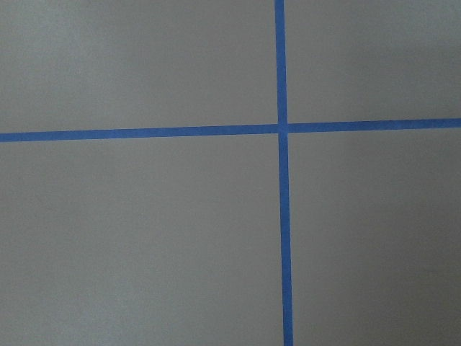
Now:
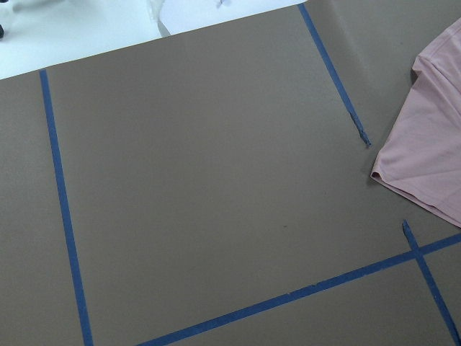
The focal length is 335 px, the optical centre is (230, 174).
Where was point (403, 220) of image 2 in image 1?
out of view
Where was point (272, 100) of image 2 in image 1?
out of view
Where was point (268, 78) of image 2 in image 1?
out of view
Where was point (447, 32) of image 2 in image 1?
out of view
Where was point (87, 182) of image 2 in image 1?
out of view
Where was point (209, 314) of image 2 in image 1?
[414, 116]
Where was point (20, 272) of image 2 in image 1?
[217, 18]
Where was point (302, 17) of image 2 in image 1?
out of view
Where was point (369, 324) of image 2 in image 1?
out of view
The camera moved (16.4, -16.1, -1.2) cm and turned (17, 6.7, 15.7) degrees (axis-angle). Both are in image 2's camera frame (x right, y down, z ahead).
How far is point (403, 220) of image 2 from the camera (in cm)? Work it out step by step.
Match in image 1: out of view, so can't triangulate
Depth ~ 42.5 cm
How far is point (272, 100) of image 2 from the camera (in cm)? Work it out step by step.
Match in image 1: out of view, so can't triangulate
Depth ~ 47.4 cm
